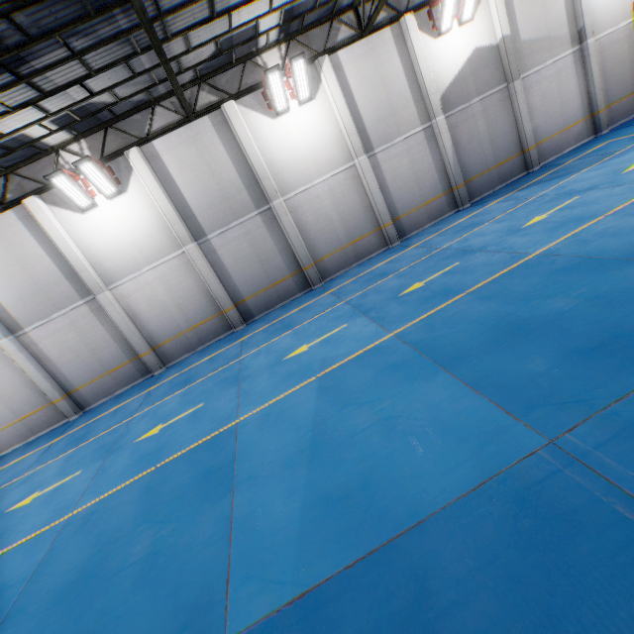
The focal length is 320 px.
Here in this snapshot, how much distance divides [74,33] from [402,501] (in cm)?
1169

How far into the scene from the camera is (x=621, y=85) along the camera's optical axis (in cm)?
1540

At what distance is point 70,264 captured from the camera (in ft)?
40.1

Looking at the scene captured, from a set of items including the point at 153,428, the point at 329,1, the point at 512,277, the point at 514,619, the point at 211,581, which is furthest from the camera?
the point at 329,1

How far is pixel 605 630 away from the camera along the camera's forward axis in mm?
2180

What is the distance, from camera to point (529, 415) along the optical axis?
153 inches

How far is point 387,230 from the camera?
1448 cm

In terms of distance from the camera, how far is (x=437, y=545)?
3.10 m

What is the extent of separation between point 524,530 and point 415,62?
16.2 meters

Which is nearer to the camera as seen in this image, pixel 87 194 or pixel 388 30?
pixel 87 194

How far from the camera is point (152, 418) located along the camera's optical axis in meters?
9.55

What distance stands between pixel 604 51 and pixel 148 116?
67.5 ft

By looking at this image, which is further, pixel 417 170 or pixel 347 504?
pixel 417 170

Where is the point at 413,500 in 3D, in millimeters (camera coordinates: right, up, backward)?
(1100, -2092, -3609)

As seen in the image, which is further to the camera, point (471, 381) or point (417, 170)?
point (417, 170)

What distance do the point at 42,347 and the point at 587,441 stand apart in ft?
55.7

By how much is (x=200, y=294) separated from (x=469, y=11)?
52.6 feet

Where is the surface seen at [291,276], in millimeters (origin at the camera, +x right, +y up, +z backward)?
(-1141, 1812, -14320)

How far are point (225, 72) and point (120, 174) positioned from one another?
5.55 m

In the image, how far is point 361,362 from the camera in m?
6.86

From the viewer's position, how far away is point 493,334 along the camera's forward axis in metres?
5.61

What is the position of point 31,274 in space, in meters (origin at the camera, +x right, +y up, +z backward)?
(-11.02, 1.62, -12.22)

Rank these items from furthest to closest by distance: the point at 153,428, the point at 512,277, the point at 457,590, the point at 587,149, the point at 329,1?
the point at 587,149, the point at 329,1, the point at 153,428, the point at 512,277, the point at 457,590
